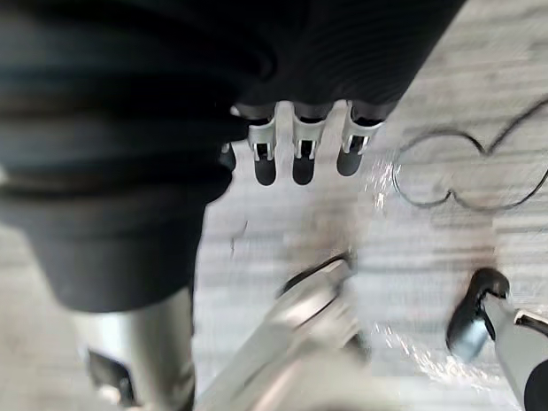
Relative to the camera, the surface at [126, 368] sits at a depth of 0.07 m.
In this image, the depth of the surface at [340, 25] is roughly 0.06 m.
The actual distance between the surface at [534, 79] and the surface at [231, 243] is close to 0.71 m.
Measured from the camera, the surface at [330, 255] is 0.60 m away.
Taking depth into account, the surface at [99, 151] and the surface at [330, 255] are 0.58 m apart.
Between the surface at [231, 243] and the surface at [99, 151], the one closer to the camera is the surface at [99, 151].
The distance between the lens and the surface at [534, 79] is 0.54 m.
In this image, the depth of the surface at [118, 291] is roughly 0.06 m.
